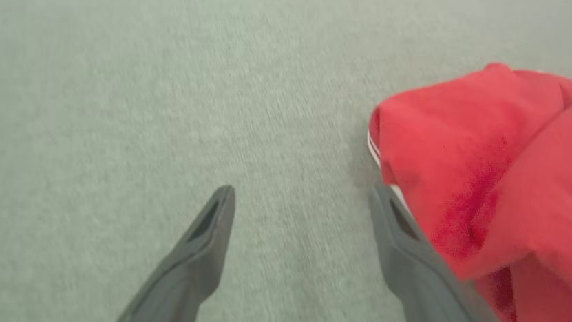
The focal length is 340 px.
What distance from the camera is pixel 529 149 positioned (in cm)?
14.8

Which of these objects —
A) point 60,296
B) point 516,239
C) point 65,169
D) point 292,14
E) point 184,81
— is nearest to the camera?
point 516,239

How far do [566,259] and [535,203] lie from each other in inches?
0.89

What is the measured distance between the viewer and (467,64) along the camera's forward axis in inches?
10.57

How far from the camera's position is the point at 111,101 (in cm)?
21.5

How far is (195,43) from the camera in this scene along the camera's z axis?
10.03 inches

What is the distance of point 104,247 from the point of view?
163mm

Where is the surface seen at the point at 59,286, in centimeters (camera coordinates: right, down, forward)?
(-10.5, 5.8, 15.2)

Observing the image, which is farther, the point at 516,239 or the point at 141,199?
the point at 141,199

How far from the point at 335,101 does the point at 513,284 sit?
0.147m

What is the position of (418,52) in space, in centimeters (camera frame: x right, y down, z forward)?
(10.6, -8.6, 27.1)

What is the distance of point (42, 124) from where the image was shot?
20.2 cm

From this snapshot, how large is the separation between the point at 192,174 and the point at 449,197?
133 mm

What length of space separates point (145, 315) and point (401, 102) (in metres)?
0.164

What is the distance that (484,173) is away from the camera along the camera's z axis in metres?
0.157

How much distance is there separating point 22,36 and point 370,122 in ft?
0.846

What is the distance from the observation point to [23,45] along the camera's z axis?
245mm

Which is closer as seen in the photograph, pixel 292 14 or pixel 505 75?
pixel 505 75

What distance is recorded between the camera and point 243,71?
240 millimetres

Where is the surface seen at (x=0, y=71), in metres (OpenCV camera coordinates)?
(-0.190, -0.059, 0.227)

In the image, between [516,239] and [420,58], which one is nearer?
[516,239]

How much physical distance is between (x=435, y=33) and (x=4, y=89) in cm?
32.1

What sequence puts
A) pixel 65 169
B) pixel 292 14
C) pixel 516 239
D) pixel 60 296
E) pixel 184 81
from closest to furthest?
1. pixel 516 239
2. pixel 60 296
3. pixel 65 169
4. pixel 184 81
5. pixel 292 14
